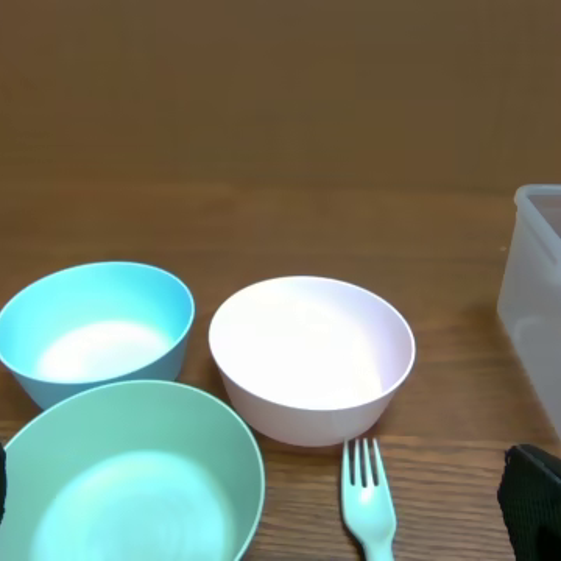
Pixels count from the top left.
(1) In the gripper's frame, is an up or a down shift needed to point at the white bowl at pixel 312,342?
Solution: down
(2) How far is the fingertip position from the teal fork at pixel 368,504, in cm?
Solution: 17.7
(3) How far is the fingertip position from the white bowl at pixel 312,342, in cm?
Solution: 25.2
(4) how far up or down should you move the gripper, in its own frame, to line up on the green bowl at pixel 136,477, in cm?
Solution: down by 13.4
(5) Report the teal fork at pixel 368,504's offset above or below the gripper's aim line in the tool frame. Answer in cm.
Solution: down by 13.4
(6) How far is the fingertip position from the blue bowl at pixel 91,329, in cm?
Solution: 28.9
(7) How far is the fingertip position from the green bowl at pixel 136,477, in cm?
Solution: 19.0
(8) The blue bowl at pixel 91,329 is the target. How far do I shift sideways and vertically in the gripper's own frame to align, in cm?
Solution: left by 11.8 / down by 11.6
